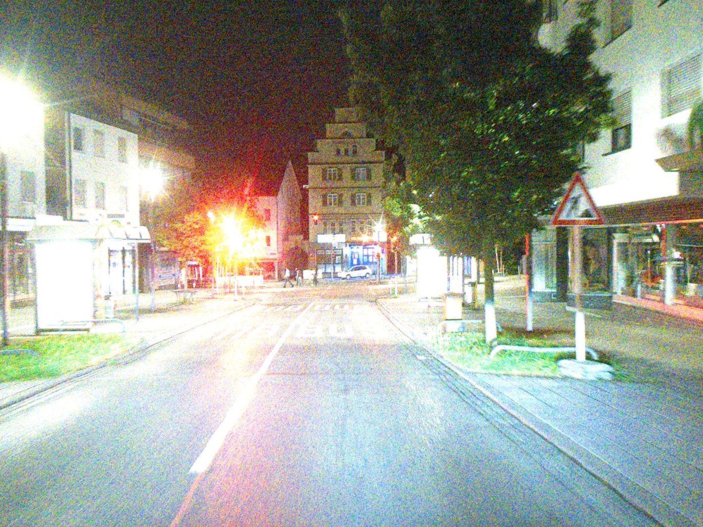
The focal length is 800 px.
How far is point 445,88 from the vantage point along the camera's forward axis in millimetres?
16399

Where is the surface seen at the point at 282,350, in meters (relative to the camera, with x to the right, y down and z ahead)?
(-1.39, 1.68, 16.07)

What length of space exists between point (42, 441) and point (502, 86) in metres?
9.57

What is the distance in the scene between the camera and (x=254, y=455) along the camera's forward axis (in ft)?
22.9

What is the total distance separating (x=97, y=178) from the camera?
46.4 meters

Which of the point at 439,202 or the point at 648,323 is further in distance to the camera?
the point at 648,323

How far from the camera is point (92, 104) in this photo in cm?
5274

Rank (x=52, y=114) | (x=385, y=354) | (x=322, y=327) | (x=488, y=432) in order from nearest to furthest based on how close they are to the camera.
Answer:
(x=488, y=432) → (x=385, y=354) → (x=322, y=327) → (x=52, y=114)

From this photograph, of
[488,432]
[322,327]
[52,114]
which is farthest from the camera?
[52,114]

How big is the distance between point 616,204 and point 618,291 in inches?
323

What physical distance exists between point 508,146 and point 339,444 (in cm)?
752

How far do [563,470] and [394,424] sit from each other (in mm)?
2303

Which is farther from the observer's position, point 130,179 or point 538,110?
point 130,179

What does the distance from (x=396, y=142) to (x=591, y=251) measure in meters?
13.0

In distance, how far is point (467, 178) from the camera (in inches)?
567

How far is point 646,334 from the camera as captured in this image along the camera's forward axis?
55.6ft

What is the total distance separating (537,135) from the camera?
1336cm

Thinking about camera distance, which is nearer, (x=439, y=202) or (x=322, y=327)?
(x=439, y=202)

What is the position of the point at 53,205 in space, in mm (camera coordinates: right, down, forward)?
(-13617, -2536, 36438)

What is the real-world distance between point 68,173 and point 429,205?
31.9 m

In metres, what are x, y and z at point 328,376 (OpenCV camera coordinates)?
(-0.34, 1.63, 12.13)

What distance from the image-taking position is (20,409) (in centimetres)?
980

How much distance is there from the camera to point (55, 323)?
19915mm
